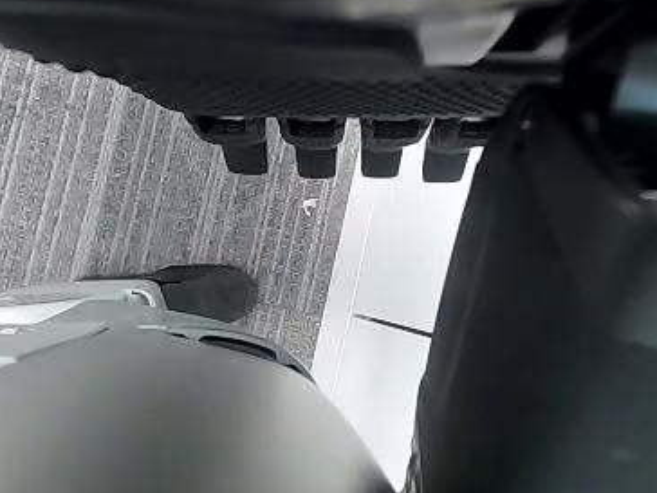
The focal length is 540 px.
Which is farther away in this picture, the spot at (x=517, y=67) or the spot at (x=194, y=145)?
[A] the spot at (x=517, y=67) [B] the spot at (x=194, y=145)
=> B
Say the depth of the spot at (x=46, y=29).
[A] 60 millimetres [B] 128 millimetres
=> A
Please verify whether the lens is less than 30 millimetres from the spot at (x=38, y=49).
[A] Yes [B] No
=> B
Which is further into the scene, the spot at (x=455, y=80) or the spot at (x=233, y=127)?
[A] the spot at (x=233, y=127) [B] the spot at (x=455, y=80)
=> A
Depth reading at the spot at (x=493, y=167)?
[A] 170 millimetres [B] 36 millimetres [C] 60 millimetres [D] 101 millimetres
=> C
